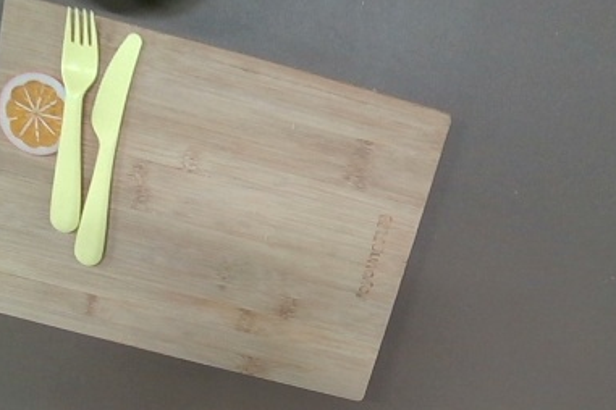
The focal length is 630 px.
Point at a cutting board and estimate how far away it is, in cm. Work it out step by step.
Pixel: (270, 191)
Opposite edges: (154, 351), (229, 52)
Size in pixels = sqrt((229 - 154)^2 + (351 - 52)^2) = 308 px
Real size: about 23.6 cm
Depth = focal length * real size / size in pixels = 630 * 23.6 / 308 = 48.3 cm
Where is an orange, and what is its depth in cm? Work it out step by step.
Pixel: (33, 96)
Opposite edges: (26, 151), (34, 73)
Size in pixels = sqrt((34 - 26)^2 + (151 - 73)^2) = 78 px
Real size: about 5.6 cm
Depth = focal length * real size / size in pixels = 630 * 5.6 / 78 = 45.2 cm
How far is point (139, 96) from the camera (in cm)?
45.2
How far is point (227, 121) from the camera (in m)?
0.457
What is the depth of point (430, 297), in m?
0.505
